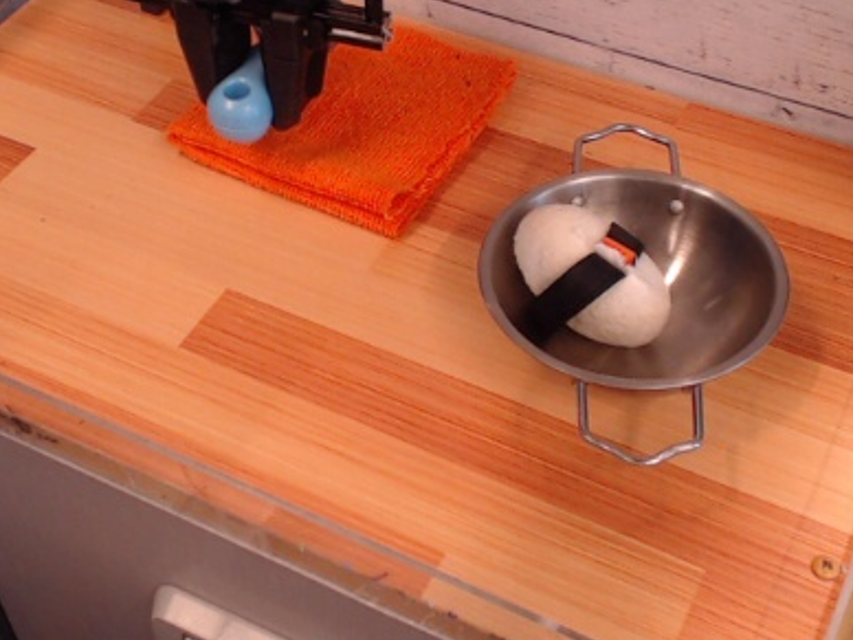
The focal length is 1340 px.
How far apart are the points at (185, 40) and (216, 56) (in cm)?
1.4
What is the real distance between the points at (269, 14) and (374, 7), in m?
0.040
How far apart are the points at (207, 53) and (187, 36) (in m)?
0.009
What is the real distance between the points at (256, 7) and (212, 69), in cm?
3.1
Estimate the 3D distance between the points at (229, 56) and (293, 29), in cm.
4.8
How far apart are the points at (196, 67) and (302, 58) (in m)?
0.045
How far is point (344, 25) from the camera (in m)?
0.460
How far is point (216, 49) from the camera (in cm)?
48.4
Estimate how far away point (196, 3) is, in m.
0.464
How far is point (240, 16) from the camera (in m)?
0.473
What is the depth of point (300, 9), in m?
0.455
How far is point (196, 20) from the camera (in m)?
0.469
